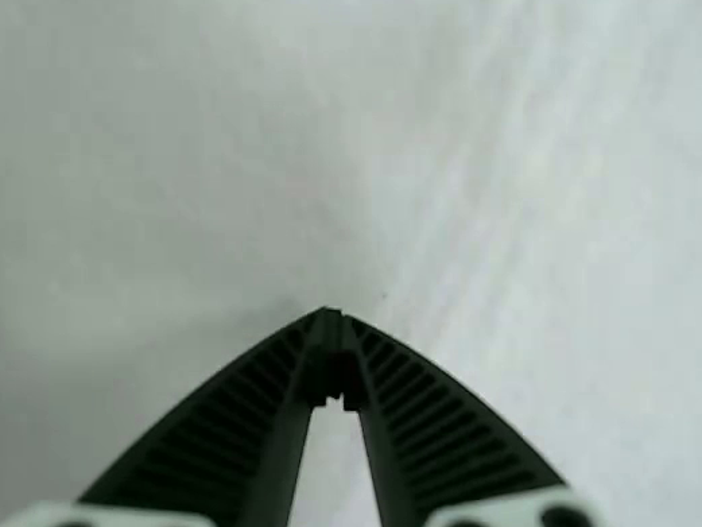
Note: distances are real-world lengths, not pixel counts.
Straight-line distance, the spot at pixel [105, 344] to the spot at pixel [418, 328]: 70 mm.
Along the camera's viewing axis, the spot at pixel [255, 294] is 134 mm out.
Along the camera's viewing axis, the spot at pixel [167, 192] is 131 mm out.
